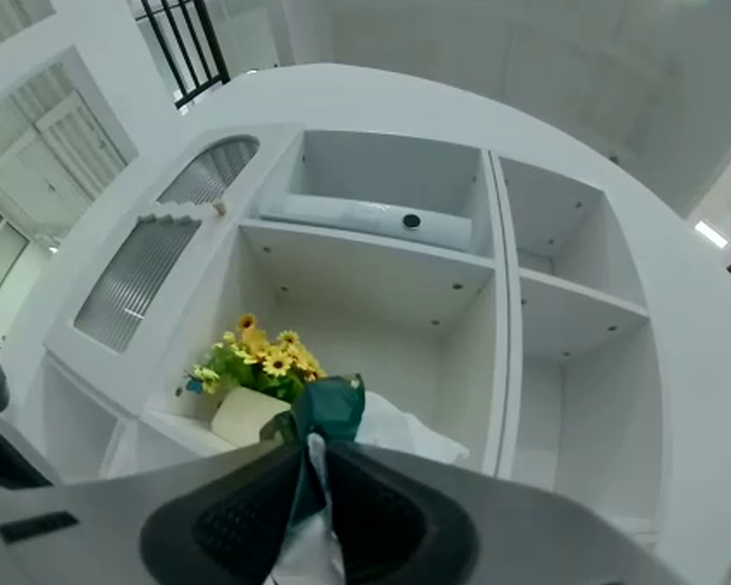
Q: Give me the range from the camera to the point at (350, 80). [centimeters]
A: 139.1 cm
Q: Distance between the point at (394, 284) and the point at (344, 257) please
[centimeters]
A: 9.6 cm
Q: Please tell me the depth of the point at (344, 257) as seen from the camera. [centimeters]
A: 40.2 cm
